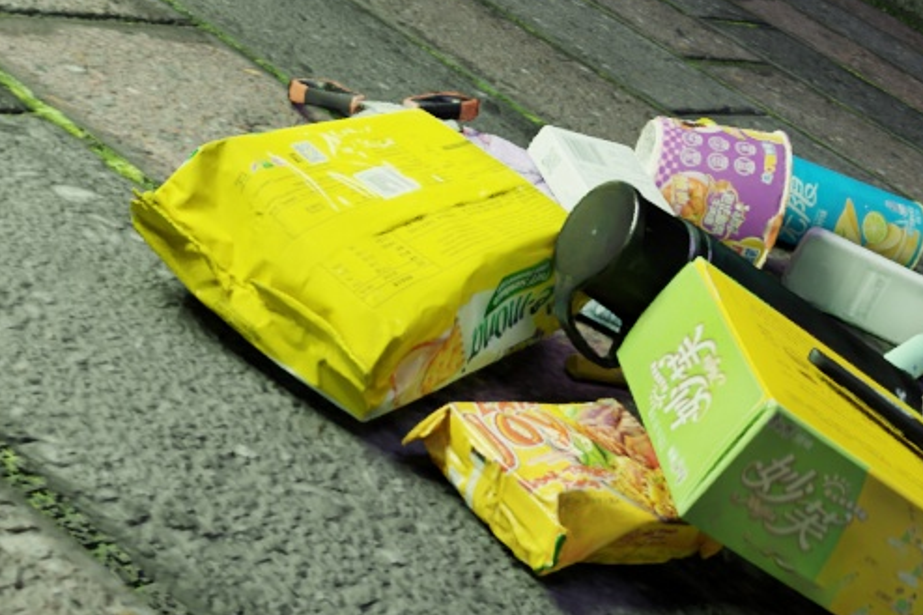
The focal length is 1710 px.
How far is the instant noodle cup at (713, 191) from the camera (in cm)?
123.1
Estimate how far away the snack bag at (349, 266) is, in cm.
86.9
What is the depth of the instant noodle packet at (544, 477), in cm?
78.5
